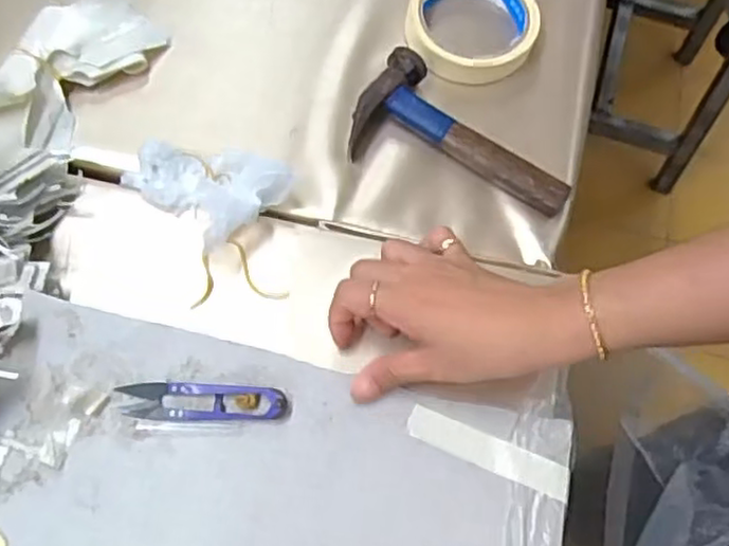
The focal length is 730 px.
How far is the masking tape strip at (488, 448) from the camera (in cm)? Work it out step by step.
Edge pixels: (408, 418), (568, 486)
True span ≈ 10.3 cm
Apparent span = √((568 - 408)² + (486 - 418)²) = 174 px
Distance = focal length · true span / apparent span = 730 · 10.3 / 174 = 43.2 cm
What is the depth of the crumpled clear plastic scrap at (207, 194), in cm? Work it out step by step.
Edge pixels: (148, 141), (249, 223)
True span ≈ 8.7 cm
Apparent span = √((249 - 148)² + (223 - 141)²) = 130 px
Distance = focal length · true span / apparent span = 730 · 8.7 / 130 = 48.9 cm
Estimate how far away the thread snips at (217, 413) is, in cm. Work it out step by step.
Edge pixels: (123, 407), (291, 407)
True span ≈ 10.0 cm
Apparent span = 291 - 123 = 168 px
Distance = focal length · true span / apparent span = 730 · 10.0 / 168 = 43.5 cm
